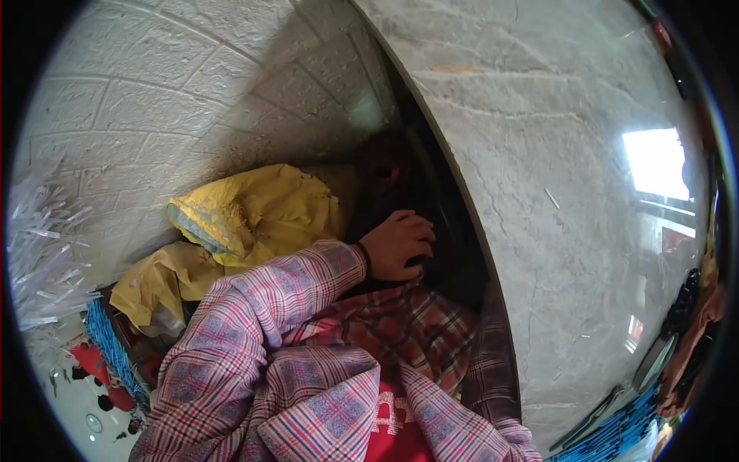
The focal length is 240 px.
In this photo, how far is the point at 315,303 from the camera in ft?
0.971

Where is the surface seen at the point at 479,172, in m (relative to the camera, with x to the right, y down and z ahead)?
(0.067, -0.038, 0.132)

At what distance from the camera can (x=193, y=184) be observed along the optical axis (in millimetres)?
414

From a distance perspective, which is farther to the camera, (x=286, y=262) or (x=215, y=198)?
(x=215, y=198)

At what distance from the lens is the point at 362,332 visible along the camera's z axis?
36.4 cm

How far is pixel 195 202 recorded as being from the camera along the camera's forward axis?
1.176 ft

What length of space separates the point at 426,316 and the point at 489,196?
0.394 m

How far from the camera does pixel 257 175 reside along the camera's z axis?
455 millimetres

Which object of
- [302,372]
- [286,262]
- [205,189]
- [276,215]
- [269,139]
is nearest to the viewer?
[302,372]

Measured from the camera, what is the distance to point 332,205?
2.098 ft

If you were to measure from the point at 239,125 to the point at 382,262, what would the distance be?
0.333 metres

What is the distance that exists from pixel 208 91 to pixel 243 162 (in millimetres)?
288

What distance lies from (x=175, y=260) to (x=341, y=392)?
659 millimetres

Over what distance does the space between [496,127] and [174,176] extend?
0.503m

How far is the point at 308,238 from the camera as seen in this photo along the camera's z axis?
642mm

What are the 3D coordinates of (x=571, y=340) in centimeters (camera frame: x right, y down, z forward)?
(18.3, 9.7, 13.9)

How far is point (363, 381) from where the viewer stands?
0.184 meters

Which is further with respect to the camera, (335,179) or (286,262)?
(335,179)

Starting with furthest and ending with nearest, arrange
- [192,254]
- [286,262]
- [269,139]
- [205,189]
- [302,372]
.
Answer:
[192,254] → [269,139] → [205,189] → [286,262] → [302,372]

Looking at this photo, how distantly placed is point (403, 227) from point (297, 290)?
20.2 centimetres

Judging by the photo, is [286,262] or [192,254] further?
[192,254]

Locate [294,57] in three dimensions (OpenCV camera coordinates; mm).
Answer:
(-96, -223, 226)

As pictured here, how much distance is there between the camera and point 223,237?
0.415 meters
